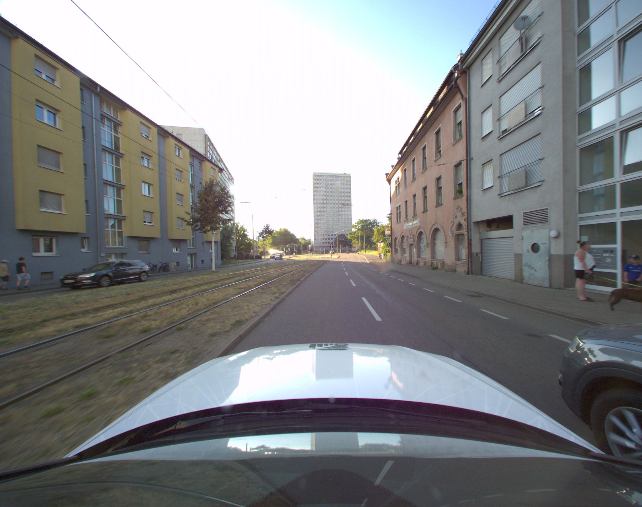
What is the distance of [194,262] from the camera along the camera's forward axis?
3210 cm

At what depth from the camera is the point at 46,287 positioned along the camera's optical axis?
1459 cm

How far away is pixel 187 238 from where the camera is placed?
29464mm

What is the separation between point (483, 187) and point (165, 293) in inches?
623

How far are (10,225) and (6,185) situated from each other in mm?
2316

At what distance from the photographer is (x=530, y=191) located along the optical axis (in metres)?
9.88

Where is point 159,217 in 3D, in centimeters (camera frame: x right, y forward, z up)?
(-1734, 2506, 356)

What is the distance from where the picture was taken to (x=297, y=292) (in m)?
9.69

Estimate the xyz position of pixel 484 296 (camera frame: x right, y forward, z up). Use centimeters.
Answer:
(555, 840, -155)

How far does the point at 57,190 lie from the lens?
52.0 ft

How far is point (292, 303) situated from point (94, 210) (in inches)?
828

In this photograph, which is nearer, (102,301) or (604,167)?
(102,301)

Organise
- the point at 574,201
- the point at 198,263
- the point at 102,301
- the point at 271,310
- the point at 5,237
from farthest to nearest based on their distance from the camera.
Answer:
the point at 198,263 > the point at 5,237 > the point at 574,201 > the point at 102,301 > the point at 271,310

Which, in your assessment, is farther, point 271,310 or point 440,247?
point 440,247

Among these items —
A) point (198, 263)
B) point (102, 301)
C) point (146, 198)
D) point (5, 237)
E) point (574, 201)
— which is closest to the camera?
point (102, 301)

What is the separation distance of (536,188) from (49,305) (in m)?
17.4

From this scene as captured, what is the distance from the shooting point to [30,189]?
14523 mm

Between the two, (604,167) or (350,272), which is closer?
(604,167)

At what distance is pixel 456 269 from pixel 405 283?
19.0 ft

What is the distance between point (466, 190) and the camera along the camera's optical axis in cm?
1438

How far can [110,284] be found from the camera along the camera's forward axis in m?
14.1

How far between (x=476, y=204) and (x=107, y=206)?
27.7 meters

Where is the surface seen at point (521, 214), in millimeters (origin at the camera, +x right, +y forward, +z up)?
(8466, 10368, 1625)
